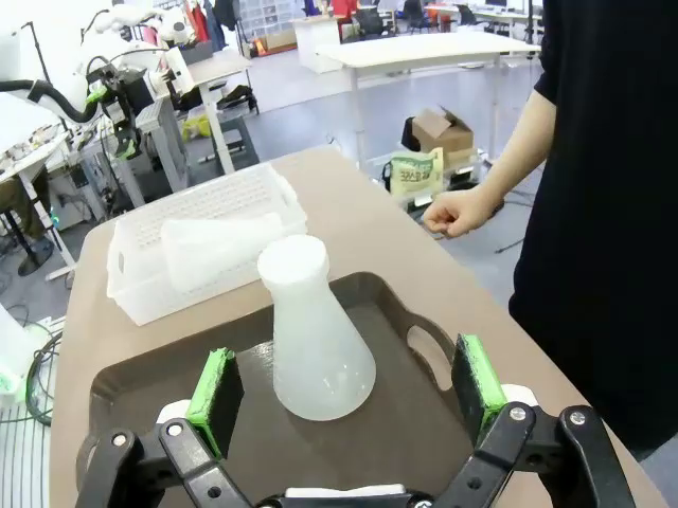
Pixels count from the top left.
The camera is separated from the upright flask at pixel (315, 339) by 292 mm.
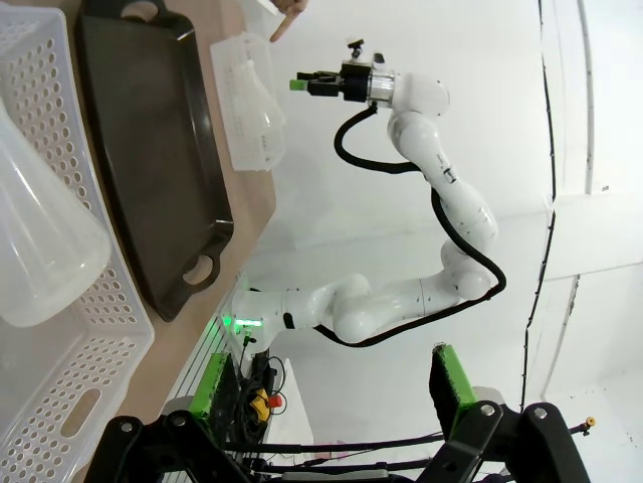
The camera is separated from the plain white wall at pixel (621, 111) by 1286 mm.
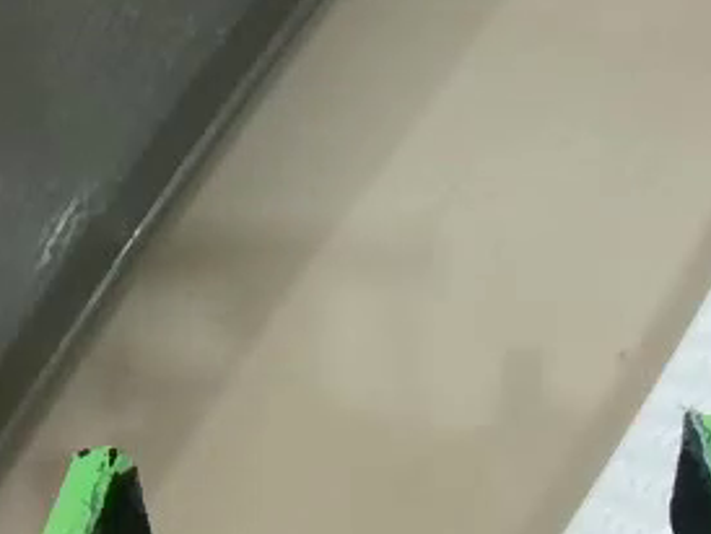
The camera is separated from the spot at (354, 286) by 248 mm.
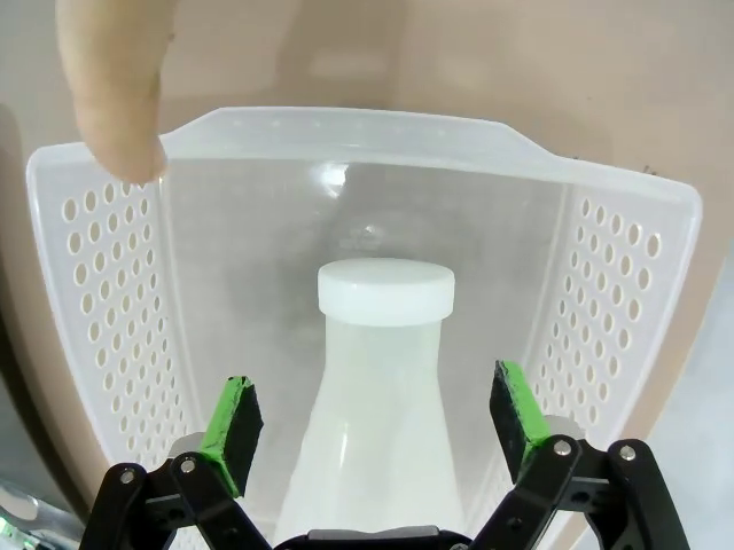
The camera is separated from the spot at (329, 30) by 143 mm.
